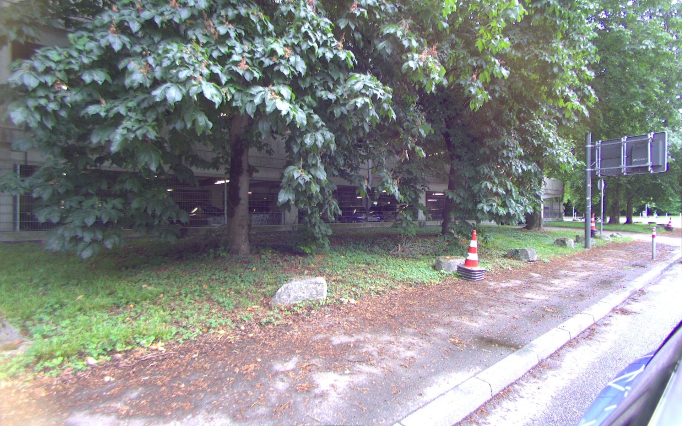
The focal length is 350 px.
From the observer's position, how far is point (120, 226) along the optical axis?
190 inches

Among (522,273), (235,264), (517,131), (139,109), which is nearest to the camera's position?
(139,109)

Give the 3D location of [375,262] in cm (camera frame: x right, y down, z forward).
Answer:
(85, 114, 774)

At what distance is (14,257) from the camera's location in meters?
6.02

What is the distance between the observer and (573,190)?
4157 cm

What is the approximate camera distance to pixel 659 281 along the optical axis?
25.1ft

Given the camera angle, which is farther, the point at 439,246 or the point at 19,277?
the point at 439,246

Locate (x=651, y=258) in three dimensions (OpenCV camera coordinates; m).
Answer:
(9.37, 1.43, 10.49)

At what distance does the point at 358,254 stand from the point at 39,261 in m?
5.96

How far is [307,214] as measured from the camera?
6.90m

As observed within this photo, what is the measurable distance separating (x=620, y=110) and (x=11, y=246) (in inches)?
844

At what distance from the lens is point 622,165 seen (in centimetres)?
1245

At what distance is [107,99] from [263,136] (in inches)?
67.4

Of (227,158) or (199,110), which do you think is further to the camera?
(227,158)

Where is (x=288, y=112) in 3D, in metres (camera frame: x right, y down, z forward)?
(-0.44, -0.85, 3.24)

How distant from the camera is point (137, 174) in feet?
15.8

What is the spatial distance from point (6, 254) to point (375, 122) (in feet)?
22.6

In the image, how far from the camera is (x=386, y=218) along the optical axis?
16800mm

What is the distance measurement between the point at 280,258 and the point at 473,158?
222 inches

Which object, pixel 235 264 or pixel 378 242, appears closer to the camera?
pixel 235 264

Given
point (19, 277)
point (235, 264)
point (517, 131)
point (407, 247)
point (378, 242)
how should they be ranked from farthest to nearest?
point (378, 242)
point (407, 247)
point (517, 131)
point (235, 264)
point (19, 277)

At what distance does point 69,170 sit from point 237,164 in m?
2.80

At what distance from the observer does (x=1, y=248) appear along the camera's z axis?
687cm
